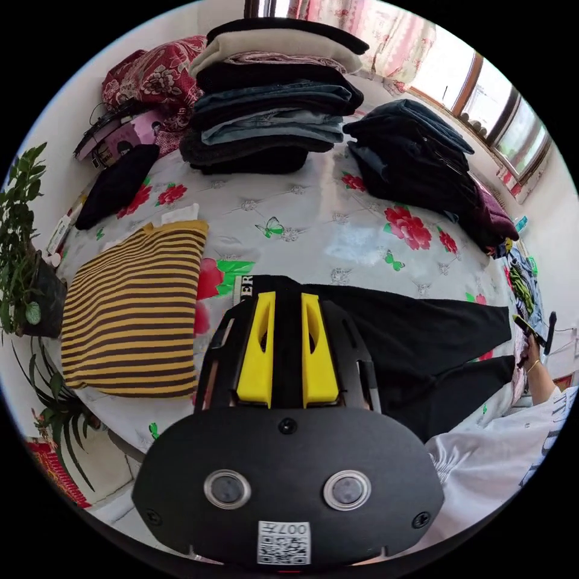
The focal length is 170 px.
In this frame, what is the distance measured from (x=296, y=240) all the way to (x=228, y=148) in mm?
297

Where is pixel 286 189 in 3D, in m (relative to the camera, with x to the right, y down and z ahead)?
(-0.016, -0.273, 0.399)

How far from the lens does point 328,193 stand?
408mm

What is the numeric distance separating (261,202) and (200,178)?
238 millimetres

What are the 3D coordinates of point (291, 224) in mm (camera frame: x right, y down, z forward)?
(-4, -153, 359)

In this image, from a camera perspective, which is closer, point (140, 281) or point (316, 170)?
point (140, 281)

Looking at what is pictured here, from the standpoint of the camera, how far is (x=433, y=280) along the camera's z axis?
0.353 metres

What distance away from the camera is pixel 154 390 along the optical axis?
16.8 centimetres

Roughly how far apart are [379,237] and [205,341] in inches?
17.30

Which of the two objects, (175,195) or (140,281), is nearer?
(140,281)

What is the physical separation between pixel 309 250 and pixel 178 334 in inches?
11.05

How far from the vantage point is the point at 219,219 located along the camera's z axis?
1.139ft

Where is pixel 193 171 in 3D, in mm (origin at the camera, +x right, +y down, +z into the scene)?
(-321, -393, 410)

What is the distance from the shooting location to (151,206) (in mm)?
354

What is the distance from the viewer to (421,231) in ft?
1.332

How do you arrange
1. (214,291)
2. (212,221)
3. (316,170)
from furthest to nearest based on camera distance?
(316,170)
(212,221)
(214,291)

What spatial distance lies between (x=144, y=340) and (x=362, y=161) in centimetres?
74.5

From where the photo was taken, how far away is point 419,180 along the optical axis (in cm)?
34.0

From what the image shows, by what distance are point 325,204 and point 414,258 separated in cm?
26.9

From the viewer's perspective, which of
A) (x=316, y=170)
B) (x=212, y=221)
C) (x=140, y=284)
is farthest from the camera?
(x=316, y=170)

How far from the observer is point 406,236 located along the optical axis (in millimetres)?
391

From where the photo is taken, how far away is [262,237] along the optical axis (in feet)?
1.114

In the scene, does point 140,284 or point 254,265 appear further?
point 254,265
